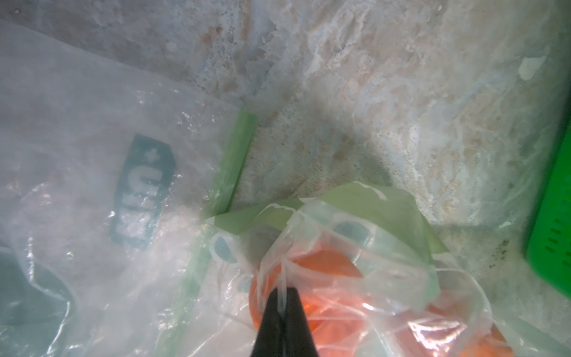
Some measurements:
- So is the point at (423, 170) further from the camera than 300 mm, would you say? Answer in JSON.
- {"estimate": false}
- I want to know how far the point at (75, 45) is from the camera. In millimeters, please. Answer in JSON.
- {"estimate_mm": 103}
- depth from camera for the point at (362, 148)
In millimeters, please. Answer in JSON.
- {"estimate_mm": 135}
- Give me the direct distance from the point at (362, 148) to the point at (435, 130). In millimeters, please. Answer in JSON.
- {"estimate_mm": 53}
- Looking at this photo, is the point at (435, 130) farther from the camera than the point at (482, 224)? Answer in JSON.
- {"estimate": false}
